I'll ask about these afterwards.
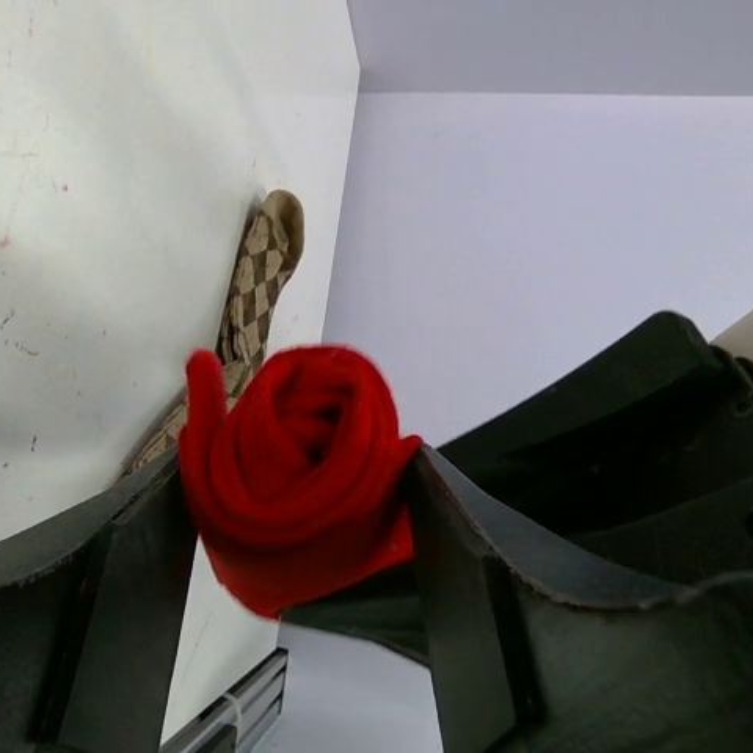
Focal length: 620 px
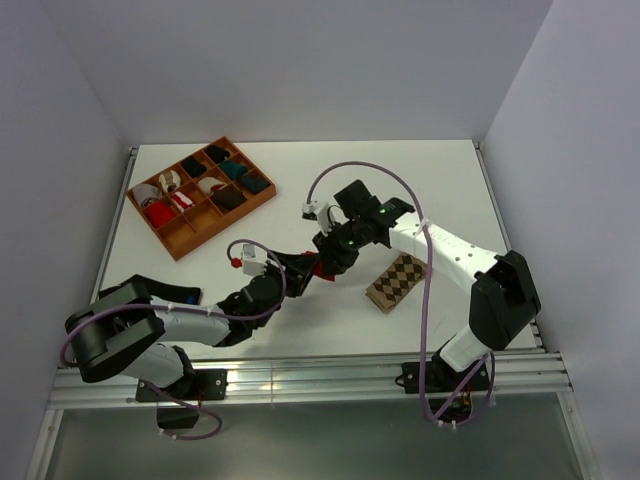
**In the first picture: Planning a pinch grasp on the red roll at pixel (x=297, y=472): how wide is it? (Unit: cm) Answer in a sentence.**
The width across the red roll at pixel (x=297, y=472) works out to 4.5 cm.

